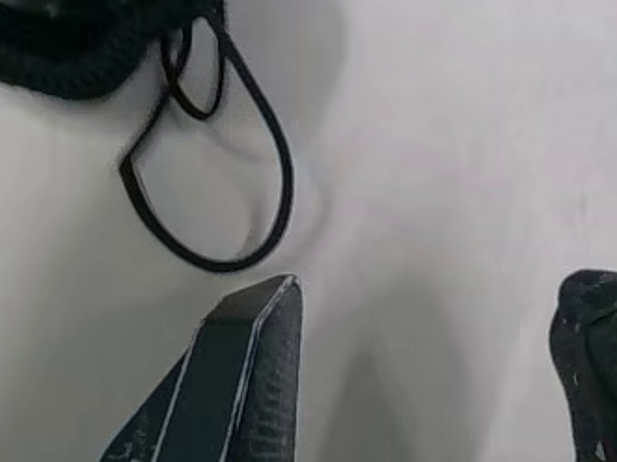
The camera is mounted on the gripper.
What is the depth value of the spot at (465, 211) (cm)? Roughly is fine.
14 centimeters
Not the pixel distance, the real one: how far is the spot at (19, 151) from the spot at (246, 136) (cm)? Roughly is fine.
4 centimeters
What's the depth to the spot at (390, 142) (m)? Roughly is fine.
0.15 meters
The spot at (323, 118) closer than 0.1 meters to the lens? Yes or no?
No
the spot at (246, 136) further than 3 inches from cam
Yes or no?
Yes
